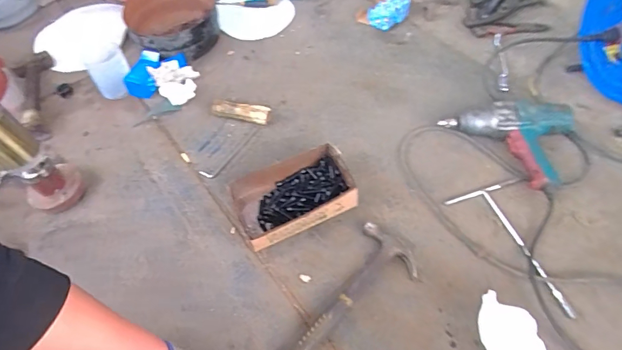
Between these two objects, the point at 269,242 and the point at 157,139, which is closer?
the point at 269,242

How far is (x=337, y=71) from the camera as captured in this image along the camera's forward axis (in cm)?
109.8

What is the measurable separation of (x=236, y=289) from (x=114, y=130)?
534 millimetres

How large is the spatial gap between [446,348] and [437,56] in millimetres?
789

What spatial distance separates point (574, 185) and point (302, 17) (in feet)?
2.898

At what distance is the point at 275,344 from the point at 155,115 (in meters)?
0.634

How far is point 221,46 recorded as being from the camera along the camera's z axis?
1.176m

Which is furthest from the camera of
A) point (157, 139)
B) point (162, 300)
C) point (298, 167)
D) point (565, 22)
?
point (565, 22)

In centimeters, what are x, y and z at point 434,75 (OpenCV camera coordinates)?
(33.3, -26.7, 107.8)

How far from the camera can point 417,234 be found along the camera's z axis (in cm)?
80.5

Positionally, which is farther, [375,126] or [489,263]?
[375,126]

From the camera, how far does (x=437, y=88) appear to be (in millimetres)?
1046

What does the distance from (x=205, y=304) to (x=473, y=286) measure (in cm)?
48.7

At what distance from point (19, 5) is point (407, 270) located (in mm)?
1368

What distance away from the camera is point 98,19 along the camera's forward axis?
47.99 inches

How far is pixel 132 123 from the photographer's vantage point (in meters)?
0.997

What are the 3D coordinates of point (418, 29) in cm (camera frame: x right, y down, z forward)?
(33.4, -44.9, 123.9)

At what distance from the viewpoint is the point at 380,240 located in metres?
0.773

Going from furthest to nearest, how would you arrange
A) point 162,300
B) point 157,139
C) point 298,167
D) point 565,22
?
point 565,22
point 157,139
point 298,167
point 162,300

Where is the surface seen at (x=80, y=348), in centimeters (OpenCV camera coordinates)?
(-23.5, 17.7, 40.8)

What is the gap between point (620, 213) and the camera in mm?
827

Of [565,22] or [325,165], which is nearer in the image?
[325,165]

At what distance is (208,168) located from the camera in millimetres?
910
